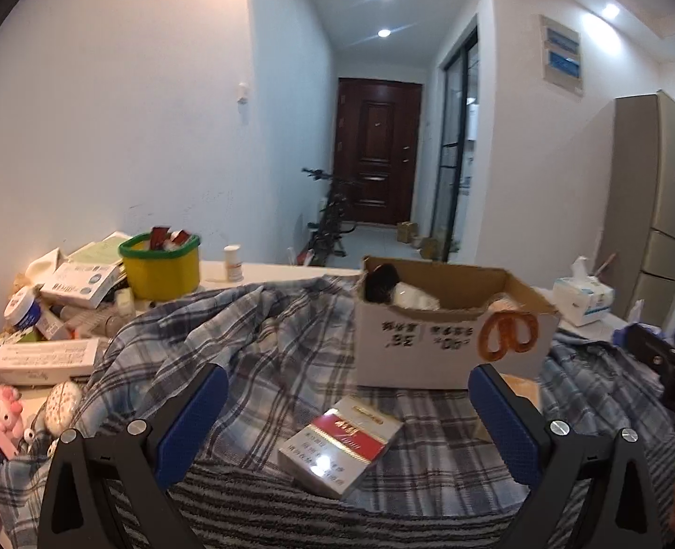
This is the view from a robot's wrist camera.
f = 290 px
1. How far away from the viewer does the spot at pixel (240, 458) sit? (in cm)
roughly 17.4 centimeters
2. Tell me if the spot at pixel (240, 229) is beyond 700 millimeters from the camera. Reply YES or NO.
YES
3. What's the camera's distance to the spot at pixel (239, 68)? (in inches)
roughly 40.3 inches
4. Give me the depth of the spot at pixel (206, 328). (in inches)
roughly 11.9 inches
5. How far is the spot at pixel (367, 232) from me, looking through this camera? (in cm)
roughly 378.0 centimeters
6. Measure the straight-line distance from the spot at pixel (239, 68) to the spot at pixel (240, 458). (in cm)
roughly 142.7 centimeters
